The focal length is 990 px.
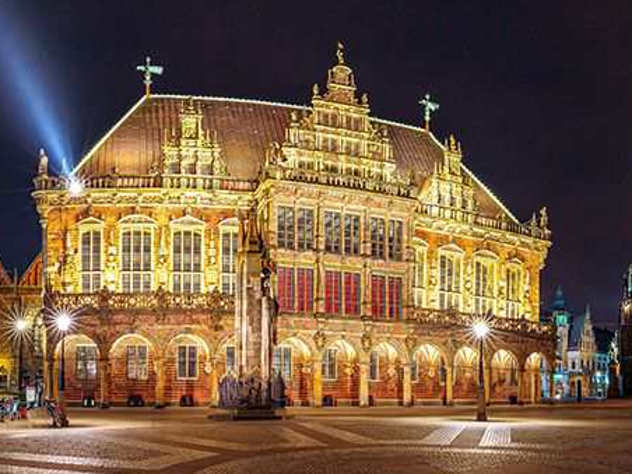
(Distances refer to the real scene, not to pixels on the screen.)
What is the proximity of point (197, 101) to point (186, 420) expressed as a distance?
98.1 feet

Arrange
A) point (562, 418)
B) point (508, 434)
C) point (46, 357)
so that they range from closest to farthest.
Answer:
1. point (508, 434)
2. point (562, 418)
3. point (46, 357)

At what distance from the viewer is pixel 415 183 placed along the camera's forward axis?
223 ft

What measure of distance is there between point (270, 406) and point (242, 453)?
1648 cm

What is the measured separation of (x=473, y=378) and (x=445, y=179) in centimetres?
1343

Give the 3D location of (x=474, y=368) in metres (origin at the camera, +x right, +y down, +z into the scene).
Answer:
(10.54, 8.81, 67.32)

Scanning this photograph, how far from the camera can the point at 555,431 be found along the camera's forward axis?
32735 millimetres

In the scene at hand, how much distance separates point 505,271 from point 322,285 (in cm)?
1993

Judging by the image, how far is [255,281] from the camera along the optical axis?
41142 mm

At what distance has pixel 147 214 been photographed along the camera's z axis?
57.1 meters

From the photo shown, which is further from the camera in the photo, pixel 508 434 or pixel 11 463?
pixel 508 434

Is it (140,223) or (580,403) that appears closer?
(140,223)

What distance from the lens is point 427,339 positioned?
6315 centimetres

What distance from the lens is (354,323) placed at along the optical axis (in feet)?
191

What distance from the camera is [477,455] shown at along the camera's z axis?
2295 cm

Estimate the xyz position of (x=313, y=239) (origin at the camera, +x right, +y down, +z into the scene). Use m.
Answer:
(-0.17, 0.17, 57.61)

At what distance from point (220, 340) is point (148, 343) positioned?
3990 millimetres

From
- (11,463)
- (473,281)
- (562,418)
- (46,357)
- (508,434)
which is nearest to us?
(11,463)

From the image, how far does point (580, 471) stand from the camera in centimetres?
1948

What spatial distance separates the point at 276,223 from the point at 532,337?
85.2 feet

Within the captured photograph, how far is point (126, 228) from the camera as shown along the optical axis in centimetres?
5673

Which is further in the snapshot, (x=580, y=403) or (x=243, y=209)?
(x=580, y=403)

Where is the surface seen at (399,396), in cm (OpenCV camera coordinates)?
(508, 984, 6166)
